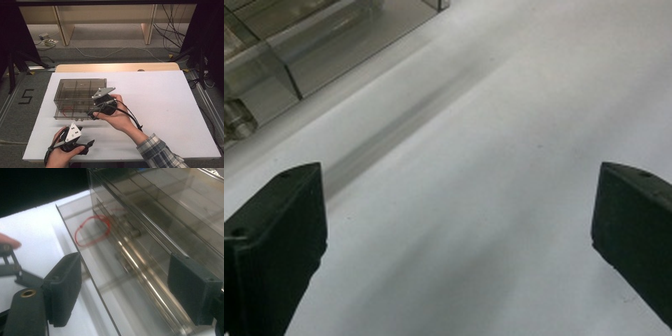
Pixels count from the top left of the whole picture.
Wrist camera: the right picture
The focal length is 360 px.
Farther one, the spot at pixel (637, 136) or the spot at pixel (340, 291)?
Options: the spot at pixel (340, 291) | the spot at pixel (637, 136)
Answer: the spot at pixel (637, 136)
Farther one, the spot at pixel (586, 178) or the spot at pixel (595, 62)?
Options: the spot at pixel (586, 178) | the spot at pixel (595, 62)
Answer: the spot at pixel (595, 62)
Farther one, the spot at pixel (283, 30) or the spot at pixel (397, 238)?
Options: the spot at pixel (397, 238) | the spot at pixel (283, 30)
Answer: the spot at pixel (397, 238)
